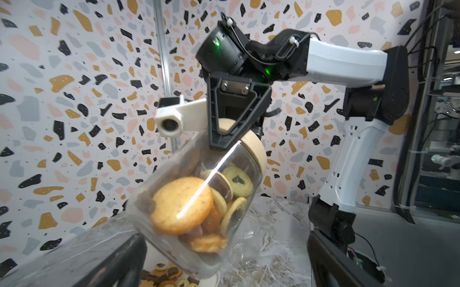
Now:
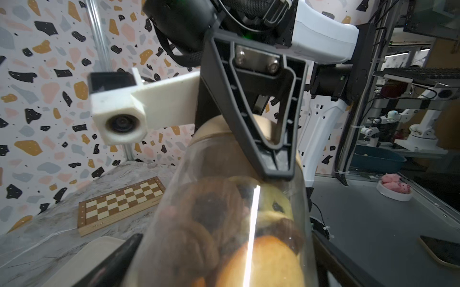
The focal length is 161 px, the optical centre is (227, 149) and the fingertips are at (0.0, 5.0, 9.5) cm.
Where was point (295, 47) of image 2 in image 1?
[312, 74]
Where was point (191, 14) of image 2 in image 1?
[222, 58]
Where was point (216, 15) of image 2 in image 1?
[241, 56]
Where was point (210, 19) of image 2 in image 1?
[236, 59]
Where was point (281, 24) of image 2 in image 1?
[291, 58]
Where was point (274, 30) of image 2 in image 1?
[285, 62]
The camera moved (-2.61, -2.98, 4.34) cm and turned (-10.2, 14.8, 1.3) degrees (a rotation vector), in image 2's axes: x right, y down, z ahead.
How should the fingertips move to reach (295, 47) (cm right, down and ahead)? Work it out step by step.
Same point in image 1: (312, 74)
Lens distortion: small
With the camera's turn undone = (312, 74) rotated by (10.2, -14.8, -1.3) degrees = (268, 44)
Shift in x = 268 - 295 = -27 px
Pixels from centre = 268 - 227 = 41 px
Depth = (focal length × move right - pixels from centre × move ahead) / shift = (161 × (-2.61) - 41 × 4.34) / (-27) = (-420.21 - 177.94) / (-27) = -598.15 / (-27) = 22.2 cm
Right of the camera ≈ 9.4 cm
Down from the camera ≈ -13.3 cm
Offset = (right, down, depth) - fingertips = (9.4, -13.3, 22.2) - (0.0, 5.0, 9.5) = (9.4, -18.3, 12.7) cm
Is that point where the fingertips would close? no
